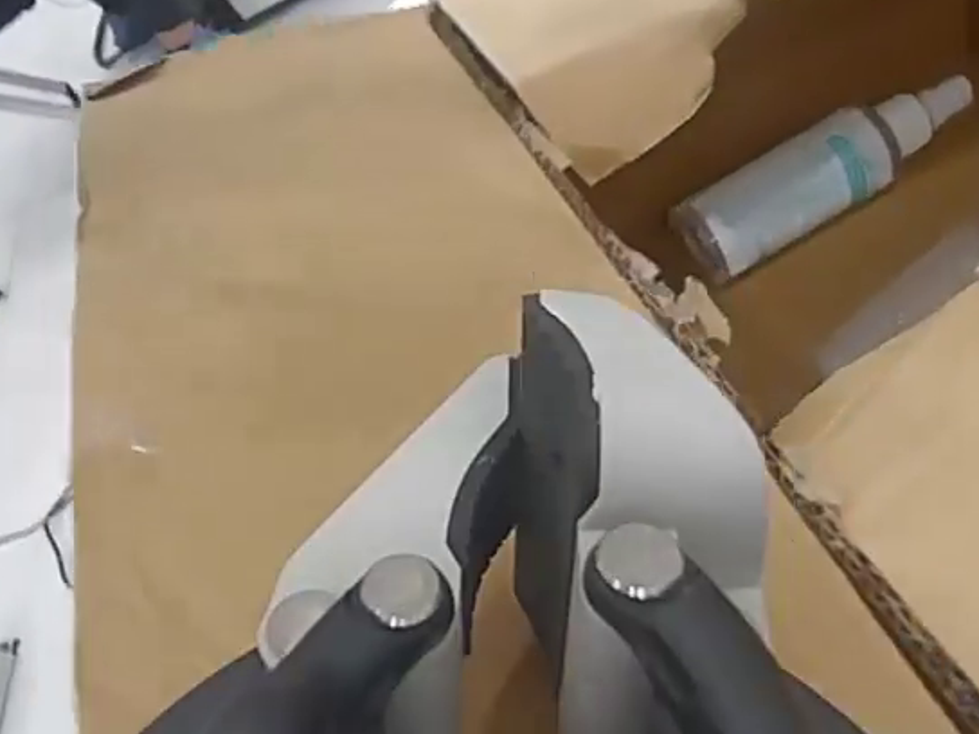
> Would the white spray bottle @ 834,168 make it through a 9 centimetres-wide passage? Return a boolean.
True
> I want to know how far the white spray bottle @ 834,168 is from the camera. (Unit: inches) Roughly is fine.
14 inches
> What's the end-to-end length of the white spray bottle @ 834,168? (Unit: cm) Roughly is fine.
14 centimetres
